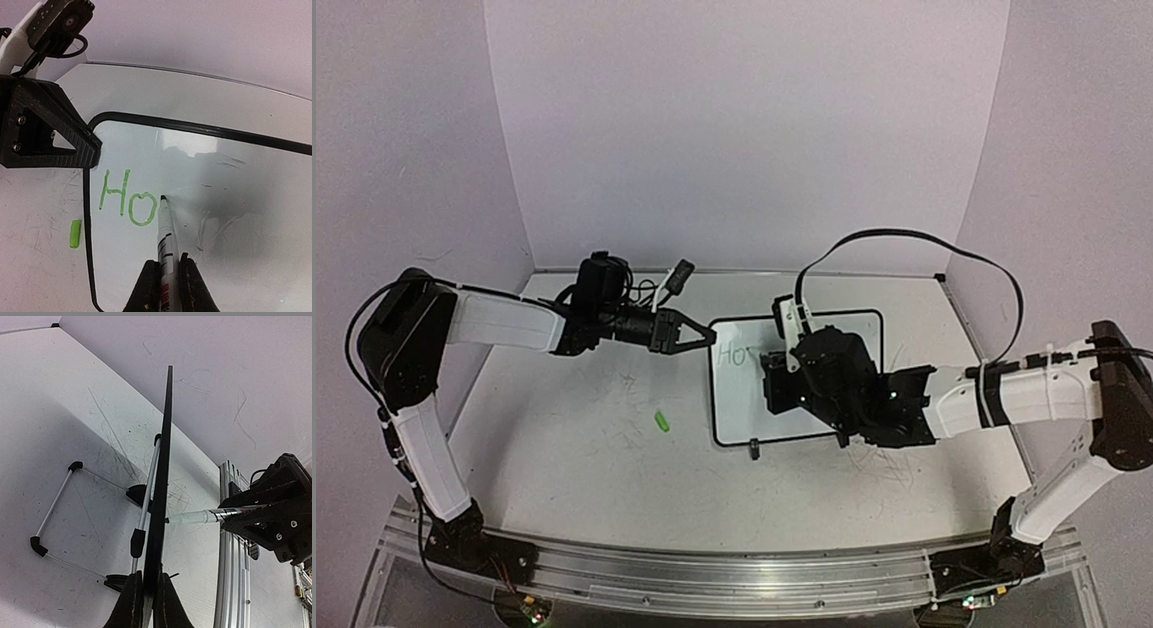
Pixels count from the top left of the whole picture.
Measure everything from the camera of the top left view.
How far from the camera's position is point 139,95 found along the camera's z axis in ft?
1.715

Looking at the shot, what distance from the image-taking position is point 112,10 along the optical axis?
0.571m

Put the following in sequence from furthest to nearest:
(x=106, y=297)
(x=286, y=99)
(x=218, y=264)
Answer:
(x=286, y=99), (x=106, y=297), (x=218, y=264)

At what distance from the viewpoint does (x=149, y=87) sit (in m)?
0.541

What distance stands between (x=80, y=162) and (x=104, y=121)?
3.3cm

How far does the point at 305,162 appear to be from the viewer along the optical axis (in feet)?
0.366

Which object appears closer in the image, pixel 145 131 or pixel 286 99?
pixel 145 131

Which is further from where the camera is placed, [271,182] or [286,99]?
[286,99]

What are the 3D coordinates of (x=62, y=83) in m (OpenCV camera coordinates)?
(-0.303, -0.233, 0.652)

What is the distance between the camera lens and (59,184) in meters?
0.372

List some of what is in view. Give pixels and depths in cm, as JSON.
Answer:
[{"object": "whiteboard", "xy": [244, 195], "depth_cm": 12.6}, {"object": "marker", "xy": [164, 237], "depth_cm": 10.5}]

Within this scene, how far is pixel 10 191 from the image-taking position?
0.378 m

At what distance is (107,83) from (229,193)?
21.55 inches

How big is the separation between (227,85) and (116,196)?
450mm

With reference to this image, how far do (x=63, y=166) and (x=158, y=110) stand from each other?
0.346m

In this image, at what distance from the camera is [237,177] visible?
0.409ft

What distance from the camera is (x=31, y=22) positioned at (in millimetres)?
129

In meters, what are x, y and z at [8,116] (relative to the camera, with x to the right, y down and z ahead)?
(-0.106, -0.028, 0.135)
